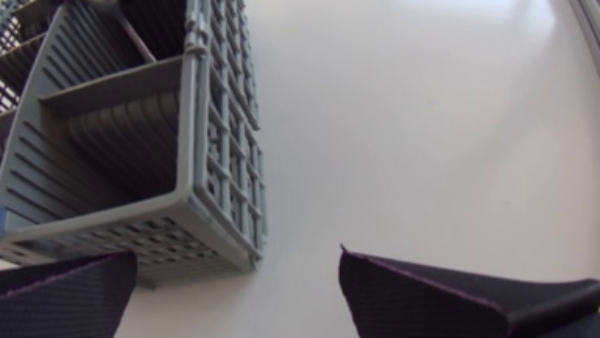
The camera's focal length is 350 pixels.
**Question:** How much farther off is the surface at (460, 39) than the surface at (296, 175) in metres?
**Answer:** 0.038

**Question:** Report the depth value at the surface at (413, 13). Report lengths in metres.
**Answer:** 0.264

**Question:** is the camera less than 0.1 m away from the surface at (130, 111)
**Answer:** No

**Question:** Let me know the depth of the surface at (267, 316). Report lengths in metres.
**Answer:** 0.176

